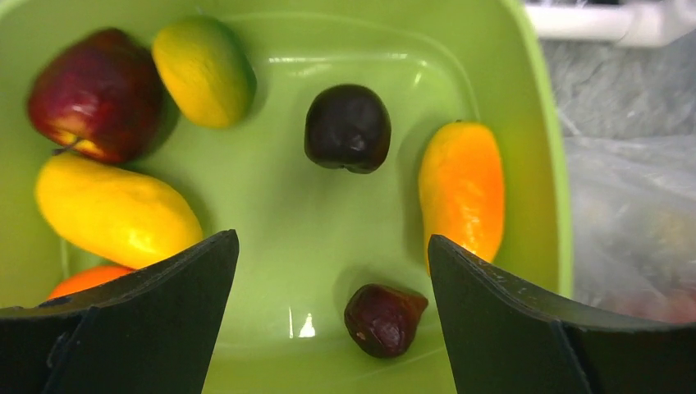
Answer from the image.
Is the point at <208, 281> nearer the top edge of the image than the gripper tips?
nope
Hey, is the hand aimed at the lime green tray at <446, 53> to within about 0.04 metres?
nope
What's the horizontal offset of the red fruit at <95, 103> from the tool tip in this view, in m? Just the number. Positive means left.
0.150
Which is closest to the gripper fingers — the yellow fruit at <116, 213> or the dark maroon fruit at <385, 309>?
dark maroon fruit
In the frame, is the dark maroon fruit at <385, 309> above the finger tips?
nope
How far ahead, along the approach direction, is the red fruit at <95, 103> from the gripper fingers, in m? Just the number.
0.101
